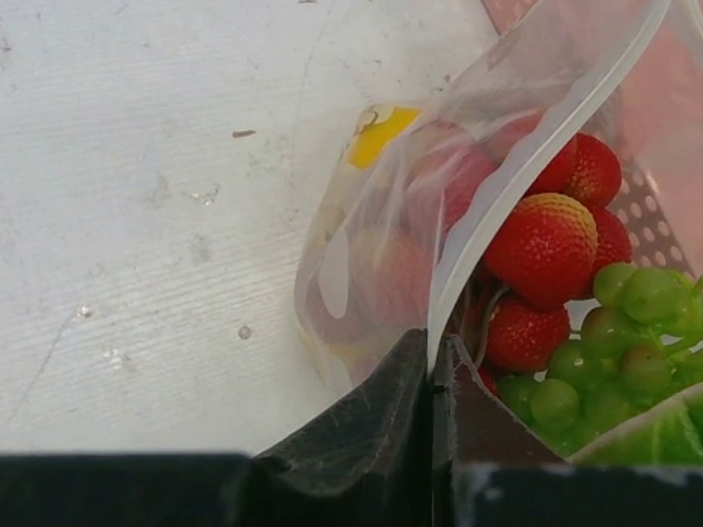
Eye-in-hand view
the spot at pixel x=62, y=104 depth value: 0.37 meters
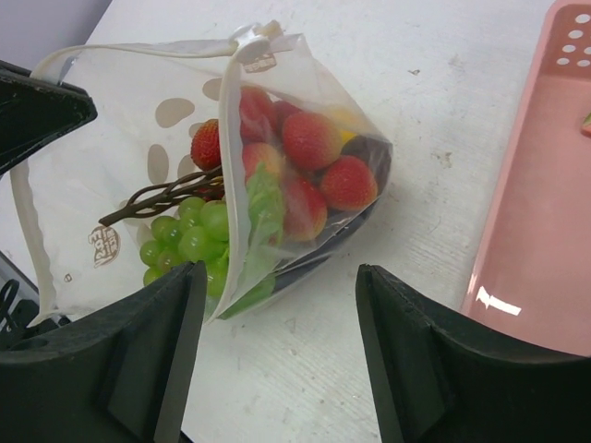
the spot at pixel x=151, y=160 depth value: 0.27 meters
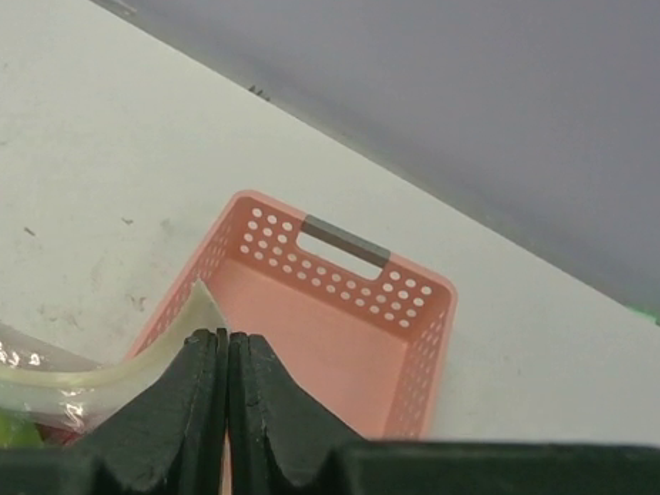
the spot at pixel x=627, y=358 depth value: 0.69 meters
